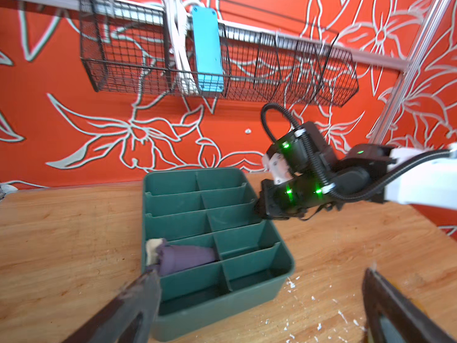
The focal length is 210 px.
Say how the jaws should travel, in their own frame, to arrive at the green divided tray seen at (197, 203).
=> 136 millimeters to the left, 209 millimeters down, 331 millimeters forward
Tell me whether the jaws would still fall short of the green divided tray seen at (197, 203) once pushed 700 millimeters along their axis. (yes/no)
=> no
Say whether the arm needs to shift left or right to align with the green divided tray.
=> left
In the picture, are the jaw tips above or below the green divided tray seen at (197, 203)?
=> below
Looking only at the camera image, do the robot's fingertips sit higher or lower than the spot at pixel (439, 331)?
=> higher
